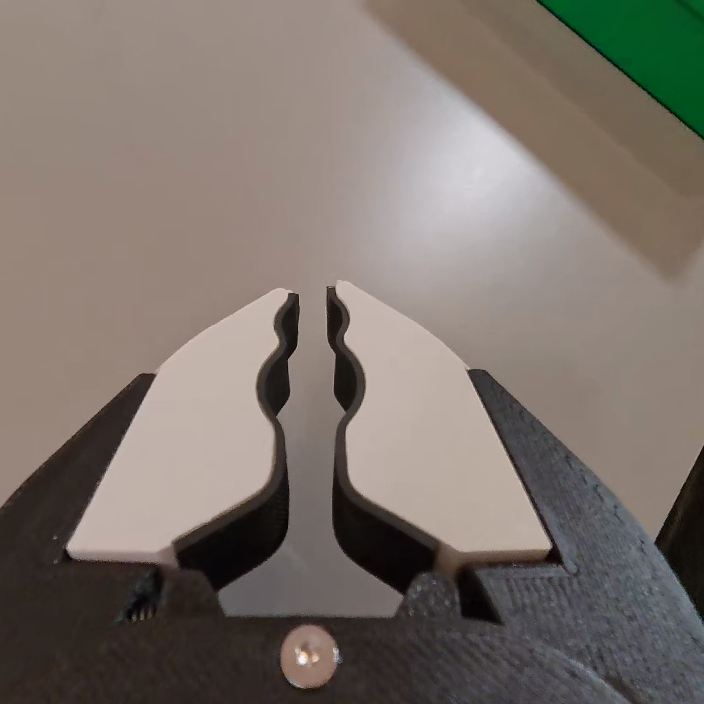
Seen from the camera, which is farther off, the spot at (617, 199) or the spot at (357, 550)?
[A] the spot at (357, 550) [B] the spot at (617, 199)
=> B
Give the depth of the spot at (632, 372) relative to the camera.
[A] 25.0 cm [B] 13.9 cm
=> A
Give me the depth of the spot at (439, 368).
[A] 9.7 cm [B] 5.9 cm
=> A
